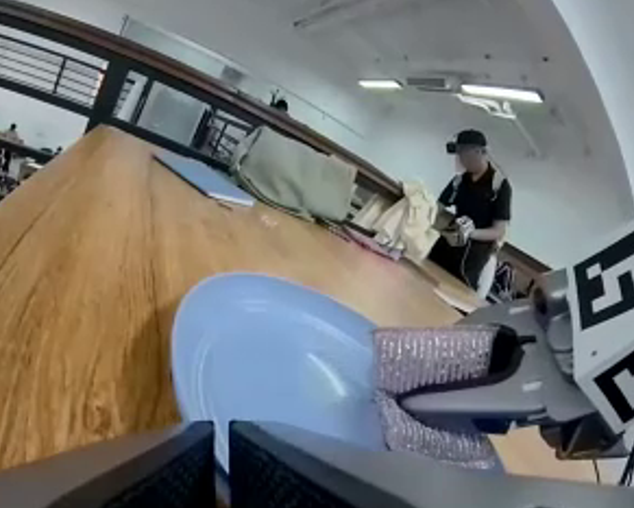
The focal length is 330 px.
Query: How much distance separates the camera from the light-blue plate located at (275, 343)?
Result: approx. 24.5 cm
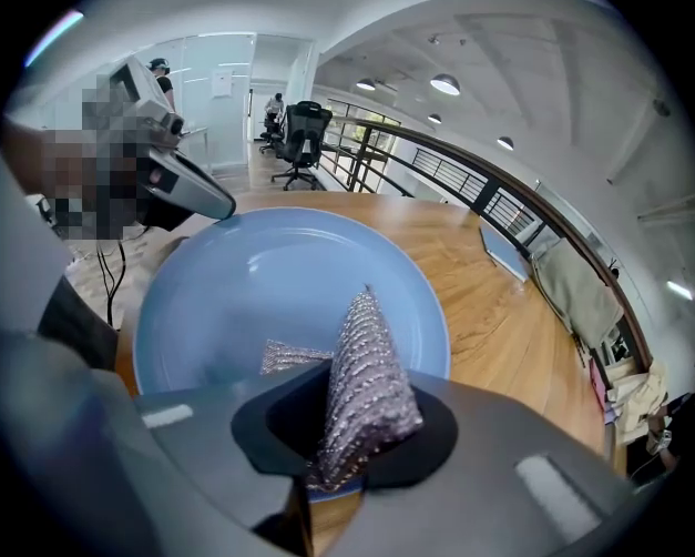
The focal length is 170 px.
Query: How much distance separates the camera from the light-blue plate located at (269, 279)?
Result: approx. 15.7 cm
